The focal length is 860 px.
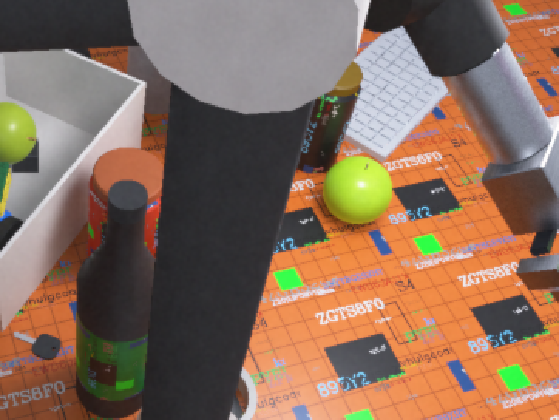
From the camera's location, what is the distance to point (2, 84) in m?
1.06

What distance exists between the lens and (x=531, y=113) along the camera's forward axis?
59.0cm

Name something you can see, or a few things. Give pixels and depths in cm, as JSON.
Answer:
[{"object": "bottle", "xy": [115, 309], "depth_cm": 69.4}, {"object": "key", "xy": [42, 345], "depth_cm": 87.1}]

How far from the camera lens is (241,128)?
0.35 metres

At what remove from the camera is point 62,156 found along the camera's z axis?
1.04m

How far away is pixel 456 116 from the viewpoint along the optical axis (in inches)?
47.91

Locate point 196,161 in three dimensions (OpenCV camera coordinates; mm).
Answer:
(-36, -21, 374)

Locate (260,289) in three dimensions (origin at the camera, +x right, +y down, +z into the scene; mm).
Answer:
(-10, 42, 463)

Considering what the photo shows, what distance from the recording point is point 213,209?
39.2cm

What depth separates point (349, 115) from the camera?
3.383ft

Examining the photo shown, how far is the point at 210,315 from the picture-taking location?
1.502ft
